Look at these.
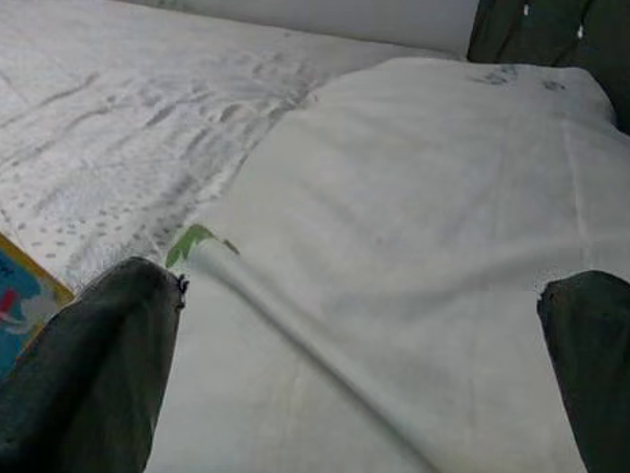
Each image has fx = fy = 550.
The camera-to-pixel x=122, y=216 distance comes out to 53.8 cm.
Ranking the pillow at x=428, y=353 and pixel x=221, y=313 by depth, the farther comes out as pixel x=221, y=313.
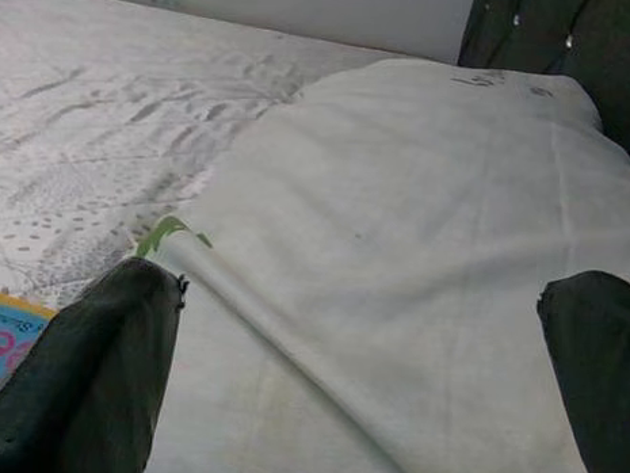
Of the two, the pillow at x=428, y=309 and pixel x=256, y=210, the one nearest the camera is the pillow at x=428, y=309.
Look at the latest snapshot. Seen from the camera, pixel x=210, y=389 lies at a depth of 18.4 cm.
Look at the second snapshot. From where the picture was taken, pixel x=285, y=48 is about 125.6 cm away.
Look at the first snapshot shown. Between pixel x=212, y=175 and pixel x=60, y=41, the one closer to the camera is pixel x=212, y=175.
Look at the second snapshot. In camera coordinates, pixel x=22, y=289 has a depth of 40.8 cm.
